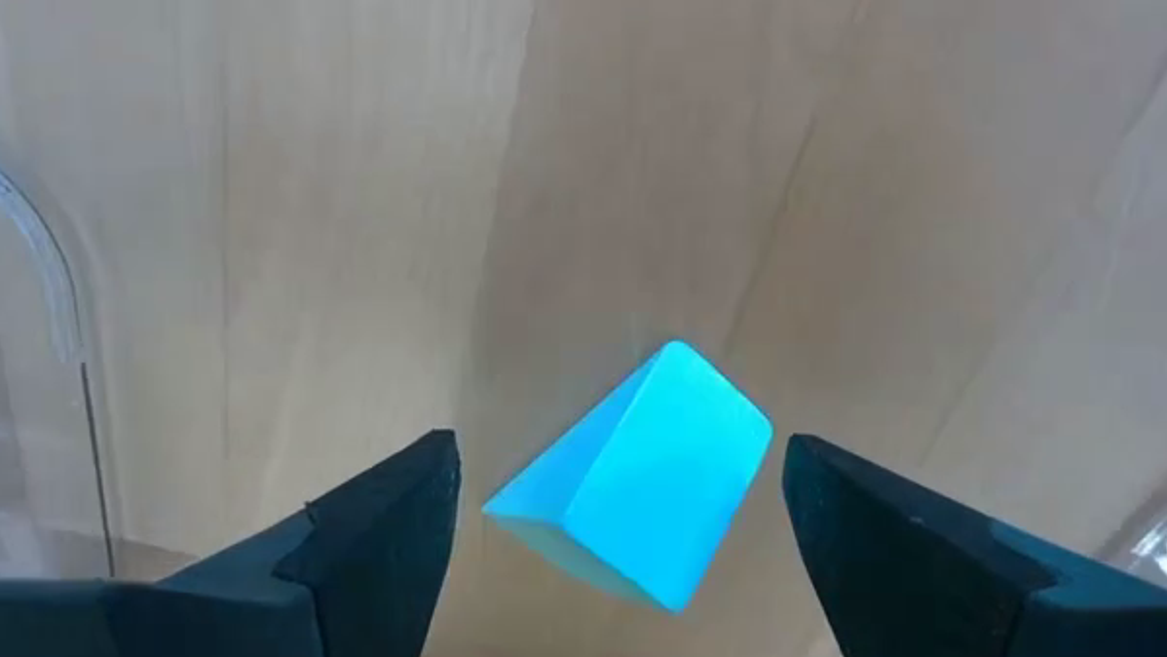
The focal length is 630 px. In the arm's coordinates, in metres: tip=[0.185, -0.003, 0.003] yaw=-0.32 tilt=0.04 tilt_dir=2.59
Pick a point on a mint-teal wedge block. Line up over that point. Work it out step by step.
Mint-teal wedge block: pixel (632, 474)
Going straight down, the gripper lands at: (622, 468)
Offset right in the picture: about 0.001 m
Offset up in the picture: about 0.000 m
Picture right, in the arm's axes = (cos(yaw), sin(yaw)) = (cos(-0.32), sin(-0.32)) = (0.949, -0.315)
Picture up, in the arm's axes = (-sin(yaw), cos(yaw)) = (0.315, 0.949)
Move = offset right * picture right + offset up * picture up = 0.001 * (0.949, -0.315) + 0.000 * (0.315, 0.949) = (0.001, 0.000) m
Goal = tip + move = (0.185, -0.003) + (0.001, 0.000) = (0.186, -0.003) m
Length of the move = sqrt(0.001^2 + 0.000^2) = 0.001 m
Already lined up (within 0.02 m)? 0.001 < 0.02, so yes
